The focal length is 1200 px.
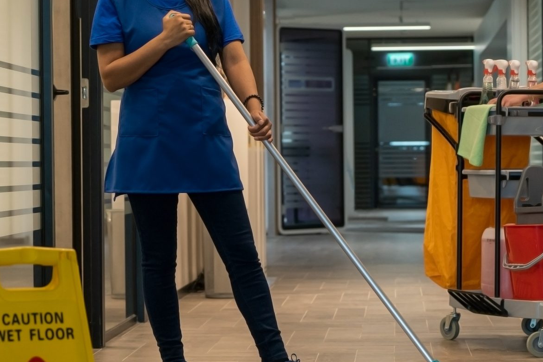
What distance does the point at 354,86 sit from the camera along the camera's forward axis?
19965 mm

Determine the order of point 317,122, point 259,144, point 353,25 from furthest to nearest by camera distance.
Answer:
point 353,25, point 317,122, point 259,144

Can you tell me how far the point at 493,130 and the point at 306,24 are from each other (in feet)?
43.3

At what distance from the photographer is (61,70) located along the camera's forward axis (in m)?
4.73

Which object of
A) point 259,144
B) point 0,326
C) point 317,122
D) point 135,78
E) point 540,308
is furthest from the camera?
point 317,122

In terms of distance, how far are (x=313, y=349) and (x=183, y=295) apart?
211 centimetres

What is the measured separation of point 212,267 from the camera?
6.37 metres

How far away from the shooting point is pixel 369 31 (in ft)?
60.5

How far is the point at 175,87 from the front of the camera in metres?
3.27

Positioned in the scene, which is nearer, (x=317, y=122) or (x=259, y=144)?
(x=259, y=144)

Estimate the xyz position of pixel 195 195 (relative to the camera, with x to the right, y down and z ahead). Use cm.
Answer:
(-21, 4, 335)

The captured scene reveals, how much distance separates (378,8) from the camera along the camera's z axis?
15.5 meters

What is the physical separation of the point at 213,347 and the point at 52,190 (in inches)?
34.5

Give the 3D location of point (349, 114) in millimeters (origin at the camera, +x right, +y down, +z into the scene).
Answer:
(1248, -1065, 19195)

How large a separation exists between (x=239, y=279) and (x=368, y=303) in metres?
2.69

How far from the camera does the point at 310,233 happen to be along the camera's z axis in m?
12.8

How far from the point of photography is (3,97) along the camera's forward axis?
3774mm

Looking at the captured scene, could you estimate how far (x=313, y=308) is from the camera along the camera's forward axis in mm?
5842

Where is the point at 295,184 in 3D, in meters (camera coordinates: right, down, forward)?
(0.07, 0.01, 3.38)

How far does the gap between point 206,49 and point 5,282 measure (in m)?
1.00

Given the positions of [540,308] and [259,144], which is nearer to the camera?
[540,308]

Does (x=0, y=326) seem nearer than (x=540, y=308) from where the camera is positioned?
Yes

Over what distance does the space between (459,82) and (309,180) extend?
21.6ft
